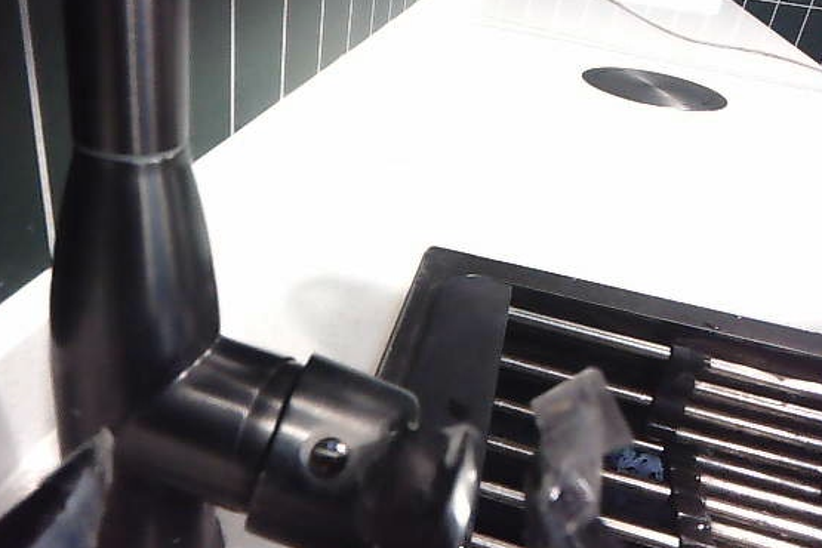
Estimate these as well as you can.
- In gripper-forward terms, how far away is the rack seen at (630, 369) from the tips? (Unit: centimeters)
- 21.4 cm
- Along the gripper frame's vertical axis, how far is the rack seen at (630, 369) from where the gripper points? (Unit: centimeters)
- down by 17.4 cm
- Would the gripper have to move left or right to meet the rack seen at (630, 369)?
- right
